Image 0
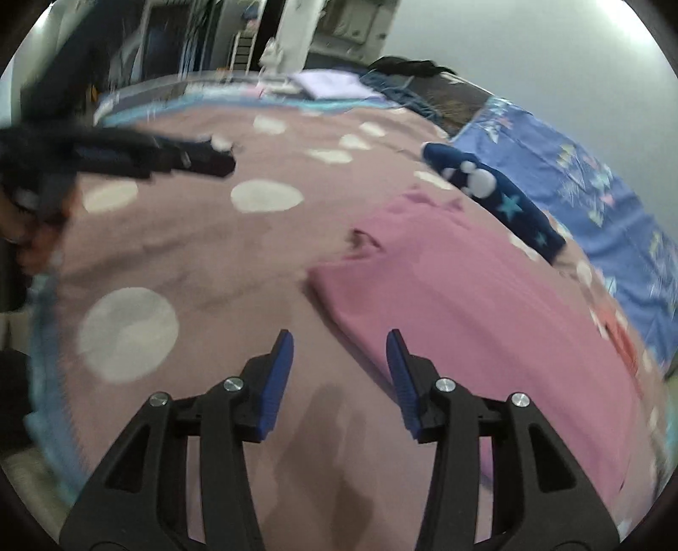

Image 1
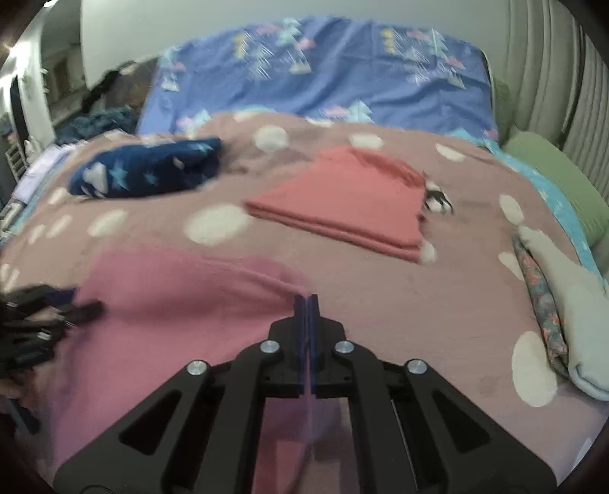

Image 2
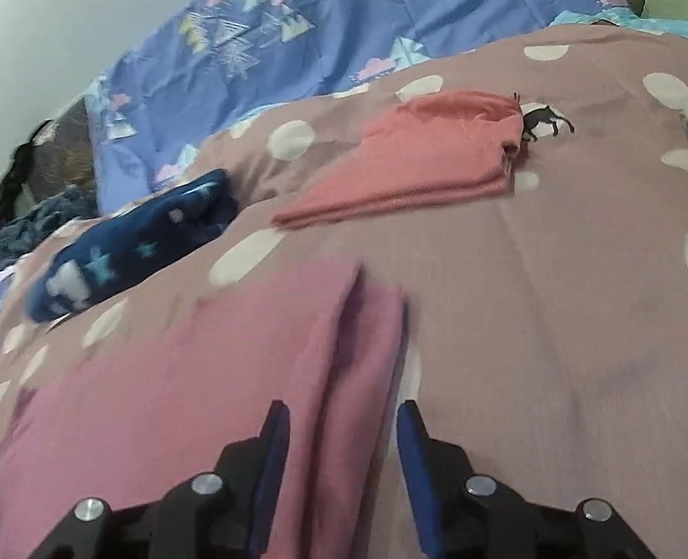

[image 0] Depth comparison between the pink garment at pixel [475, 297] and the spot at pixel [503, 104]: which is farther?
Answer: Of the pink garment at pixel [475, 297] and the spot at pixel [503, 104], the one sitting further away is the spot at pixel [503, 104].
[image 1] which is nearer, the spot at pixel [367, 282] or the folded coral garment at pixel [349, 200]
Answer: Between the folded coral garment at pixel [349, 200] and the spot at pixel [367, 282], the nearer to the camera turns out to be the spot at pixel [367, 282].
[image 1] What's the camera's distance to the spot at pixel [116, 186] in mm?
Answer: The distance between the camera and the spot at pixel [116, 186] comes out to 334 mm.
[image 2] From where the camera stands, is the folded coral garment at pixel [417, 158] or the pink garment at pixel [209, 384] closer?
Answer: Comparing the folded coral garment at pixel [417, 158] with the pink garment at pixel [209, 384], the nearer to the camera is the pink garment.
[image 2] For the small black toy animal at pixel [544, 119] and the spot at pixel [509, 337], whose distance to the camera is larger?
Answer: Depth comparison of the small black toy animal at pixel [544, 119] and the spot at pixel [509, 337]: the farther is the small black toy animal at pixel [544, 119].
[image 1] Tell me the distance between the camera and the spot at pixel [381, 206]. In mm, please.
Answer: The spot at pixel [381, 206] appears at a camera distance of 257 mm.
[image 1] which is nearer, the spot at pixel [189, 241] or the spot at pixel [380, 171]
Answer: Between the spot at pixel [189, 241] and the spot at pixel [380, 171], the one more in the foreground is the spot at pixel [189, 241].
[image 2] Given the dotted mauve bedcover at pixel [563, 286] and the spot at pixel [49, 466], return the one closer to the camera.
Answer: Between the spot at pixel [49, 466] and the dotted mauve bedcover at pixel [563, 286], the nearer to the camera turns out to be the dotted mauve bedcover at pixel [563, 286].
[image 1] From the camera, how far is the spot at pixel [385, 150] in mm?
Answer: Seen from the camera, the spot at pixel [385, 150] lies at a depth of 410 mm.
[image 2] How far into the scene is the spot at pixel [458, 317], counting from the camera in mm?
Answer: The spot at pixel [458, 317] is at a depth of 169 mm.
